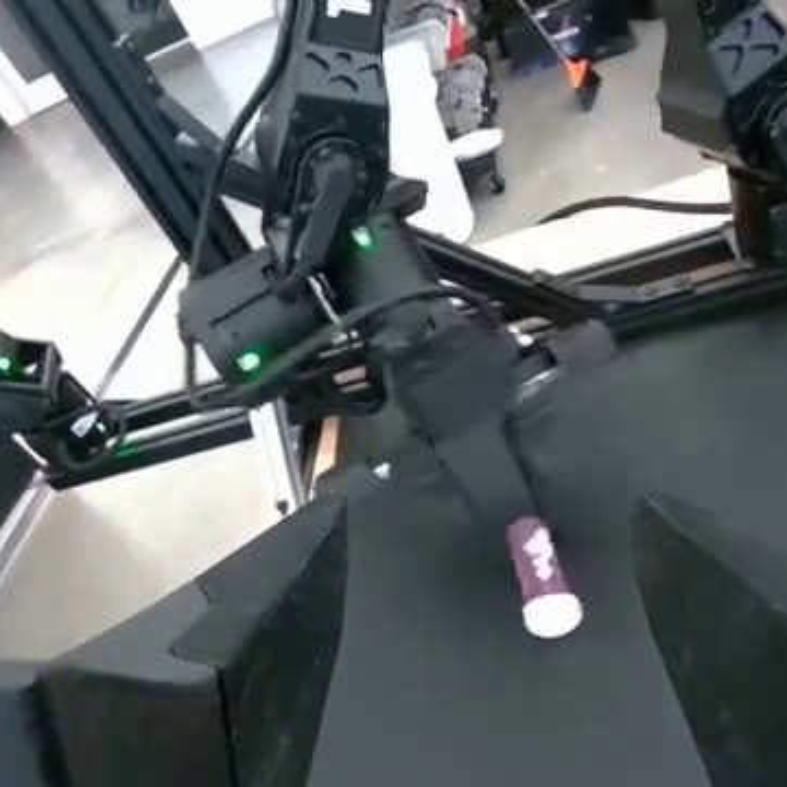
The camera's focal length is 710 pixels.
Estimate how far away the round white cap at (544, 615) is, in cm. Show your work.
Physical size: about 3.0 cm
Edge pixels: (523, 615), (582, 615)
Size in pixels = 582 - 523 = 59 px
Depth = focal length * physical size / size in pixels = 710 * 3.0 / 59 = 36.1 cm
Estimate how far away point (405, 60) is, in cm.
205.3
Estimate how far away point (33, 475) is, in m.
2.38
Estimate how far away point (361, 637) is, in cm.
40.9
